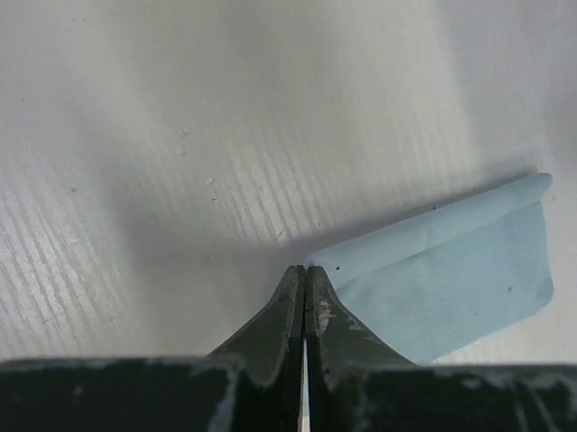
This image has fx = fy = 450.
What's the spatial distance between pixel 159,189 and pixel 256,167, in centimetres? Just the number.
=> 3.3
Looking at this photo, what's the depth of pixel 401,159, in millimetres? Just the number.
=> 171
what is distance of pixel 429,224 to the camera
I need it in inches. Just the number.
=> 6.9
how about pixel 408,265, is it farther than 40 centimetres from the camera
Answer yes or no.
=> no
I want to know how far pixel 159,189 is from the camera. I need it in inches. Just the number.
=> 5.7
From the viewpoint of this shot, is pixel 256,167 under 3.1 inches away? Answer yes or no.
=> no
